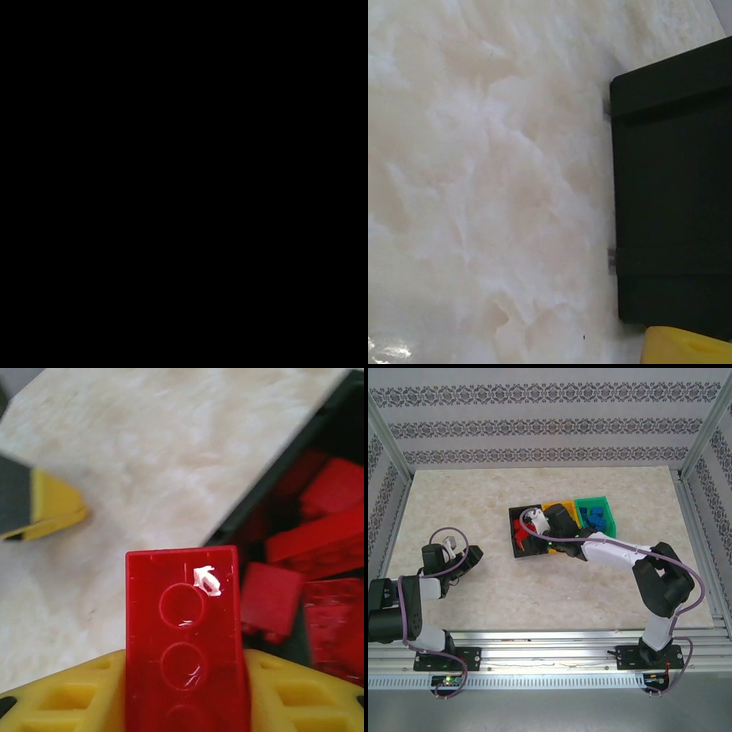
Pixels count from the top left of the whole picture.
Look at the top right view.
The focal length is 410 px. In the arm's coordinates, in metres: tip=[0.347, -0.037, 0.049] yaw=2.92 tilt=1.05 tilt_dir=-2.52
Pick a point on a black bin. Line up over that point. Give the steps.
Black bin: pixel (694, 184)
Spot straight below the gripper: (398, 336)
Error right in the picture ~ 0.136 m
Error up in the picture ~ 0.066 m
Picture right, in the arm's axes = (cos(yaw), sin(yaw)) = (cos(2.92), sin(2.92)) = (-0.976, 0.220)
Picture up, in the arm's axes = (-sin(yaw), cos(yaw)) = (-0.220, -0.976)
Move = error right * picture right + error up * picture up = 0.136 * (-0.976, 0.220) + 0.066 * (-0.220, -0.976) = (-0.147, -0.034) m
New position = tip + move = (0.347, -0.037) + (-0.147, -0.034) = (0.200, -0.071) m
Length of the move = sqrt((-0.147)**2 + (-0.034)**2) = 0.151 m
Lined up before moving (within 0.02 m)? 0.151 >= 0.02, so no
